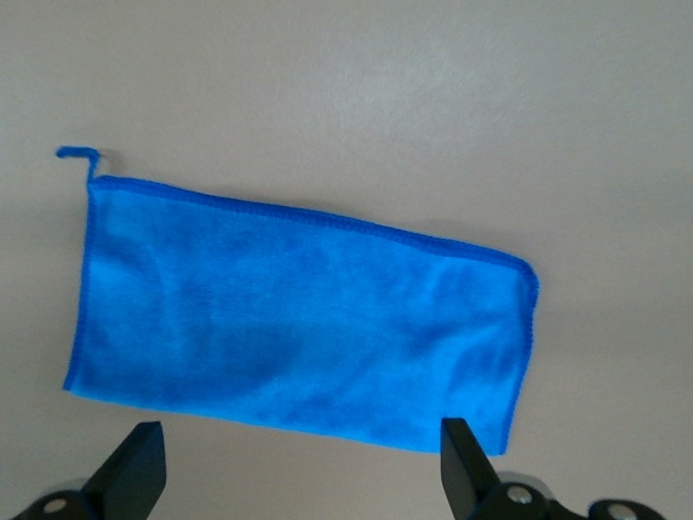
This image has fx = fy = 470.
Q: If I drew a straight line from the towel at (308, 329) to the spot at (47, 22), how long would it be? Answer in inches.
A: 9.1
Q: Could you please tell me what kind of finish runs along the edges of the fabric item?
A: Stitched border
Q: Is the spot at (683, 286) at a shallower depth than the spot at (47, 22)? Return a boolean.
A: false
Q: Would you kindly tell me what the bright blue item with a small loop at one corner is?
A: It is a cloth, which looks like a small towel.
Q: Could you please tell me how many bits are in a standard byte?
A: Eight bits
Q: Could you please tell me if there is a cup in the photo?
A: No, there is no cup in the photo.
